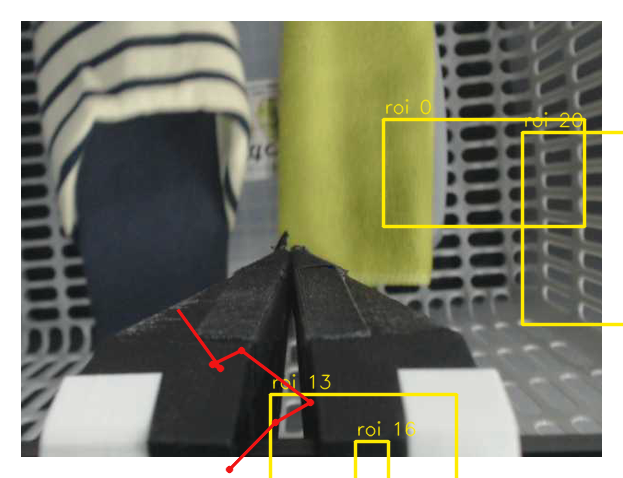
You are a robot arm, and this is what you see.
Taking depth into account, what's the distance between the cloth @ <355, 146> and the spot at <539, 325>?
17.6 centimeters

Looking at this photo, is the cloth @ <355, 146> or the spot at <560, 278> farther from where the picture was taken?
The spot at <560, 278>

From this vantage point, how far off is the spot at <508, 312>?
40.0 centimeters

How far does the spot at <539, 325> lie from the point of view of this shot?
37.5 centimeters

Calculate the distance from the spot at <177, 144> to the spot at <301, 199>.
7.3 centimeters

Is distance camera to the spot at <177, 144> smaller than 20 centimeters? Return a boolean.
False

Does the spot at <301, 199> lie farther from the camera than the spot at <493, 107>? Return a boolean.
False

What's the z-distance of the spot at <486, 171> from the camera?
40.6 centimeters

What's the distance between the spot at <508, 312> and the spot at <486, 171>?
9.8 centimeters

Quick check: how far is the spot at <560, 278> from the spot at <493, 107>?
12.2 centimeters

